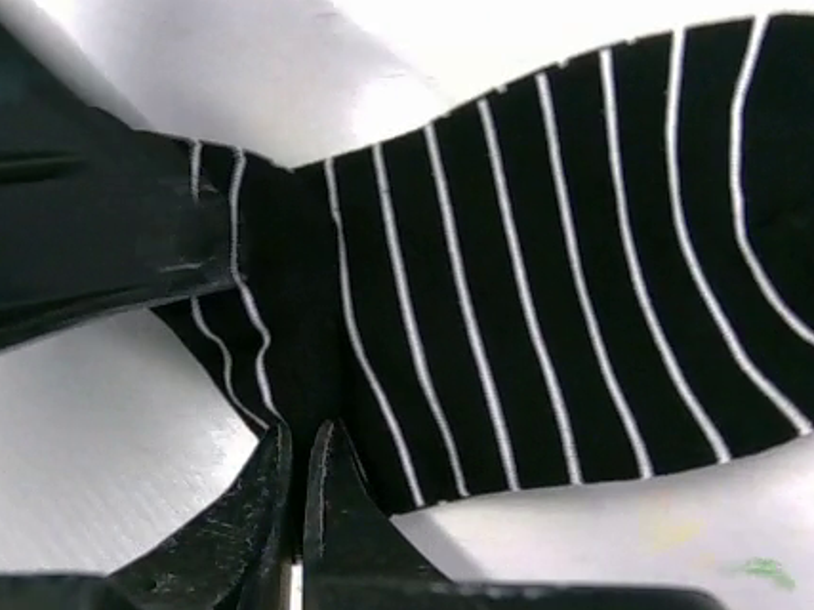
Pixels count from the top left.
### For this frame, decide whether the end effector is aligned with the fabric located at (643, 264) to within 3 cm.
no

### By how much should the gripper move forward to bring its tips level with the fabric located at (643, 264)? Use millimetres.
approximately 22 mm

